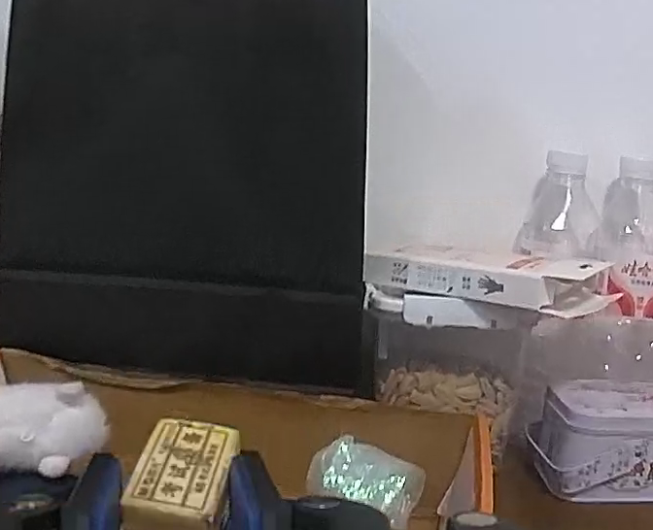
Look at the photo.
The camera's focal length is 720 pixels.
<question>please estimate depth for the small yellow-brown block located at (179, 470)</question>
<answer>Along the camera's viewing axis, the small yellow-brown block located at (179, 470) is 5.7 inches out.</answer>
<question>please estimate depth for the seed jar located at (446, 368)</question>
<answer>Along the camera's viewing axis, the seed jar located at (446, 368) is 19.1 inches out.</answer>
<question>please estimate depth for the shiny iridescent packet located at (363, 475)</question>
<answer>Along the camera's viewing axis, the shiny iridescent packet located at (363, 475) is 14.2 inches out.</answer>
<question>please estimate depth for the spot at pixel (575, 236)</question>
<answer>Along the camera's viewing axis, the spot at pixel (575, 236) is 21.6 inches out.</answer>
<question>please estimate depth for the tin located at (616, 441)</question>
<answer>Along the camera's viewing axis, the tin located at (616, 441) is 17.5 inches out.</answer>
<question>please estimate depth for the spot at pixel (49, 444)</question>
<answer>Along the camera's viewing axis, the spot at pixel (49, 444) is 13.6 inches out.</answer>
